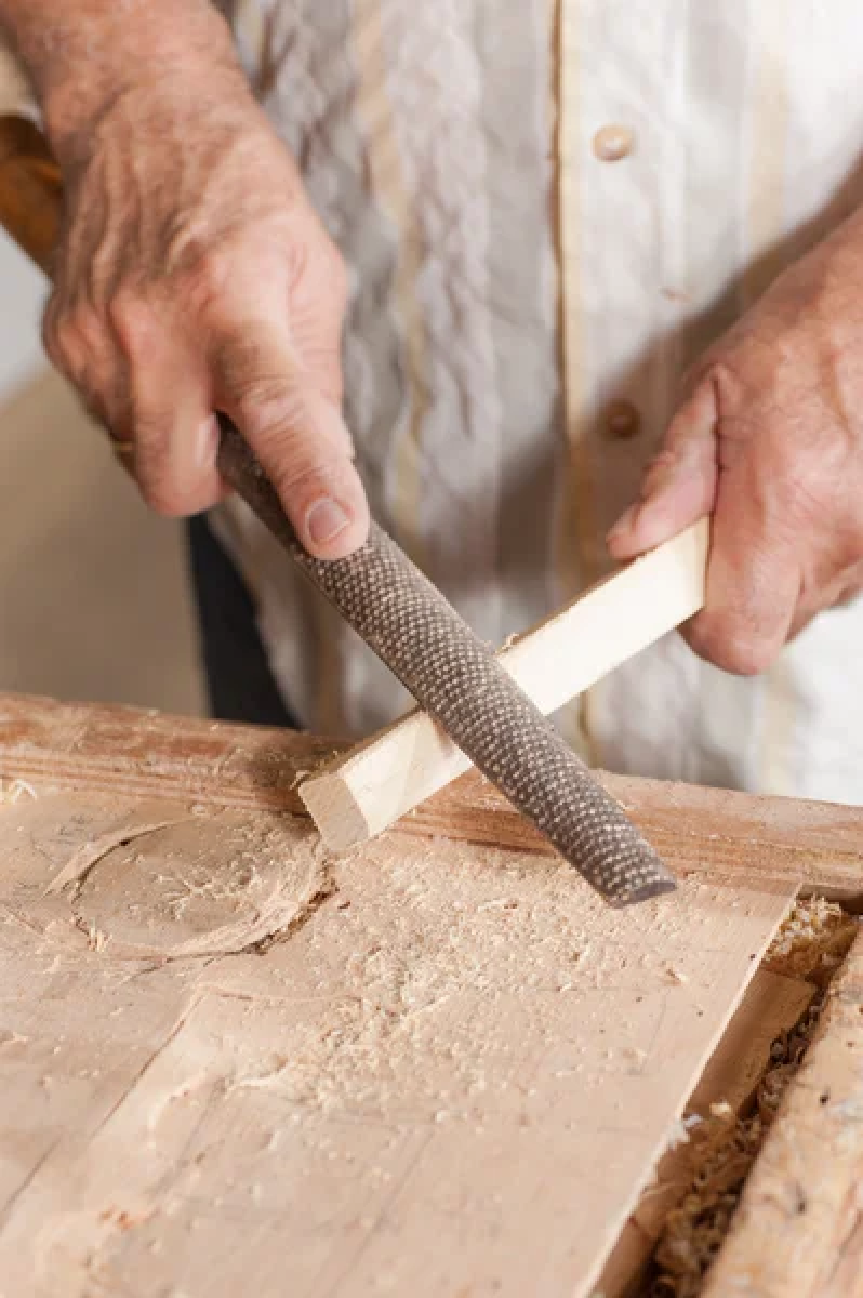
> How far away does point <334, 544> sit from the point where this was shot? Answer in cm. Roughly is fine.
~73 centimeters
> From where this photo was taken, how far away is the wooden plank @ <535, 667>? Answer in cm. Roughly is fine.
~70 centimeters
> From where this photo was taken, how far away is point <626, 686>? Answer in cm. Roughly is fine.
~91 centimeters
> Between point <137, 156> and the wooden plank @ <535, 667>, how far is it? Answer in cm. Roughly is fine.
~28 centimeters
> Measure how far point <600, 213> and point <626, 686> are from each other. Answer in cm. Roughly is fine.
~19 centimeters
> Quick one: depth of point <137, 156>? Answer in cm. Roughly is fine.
~85 centimeters
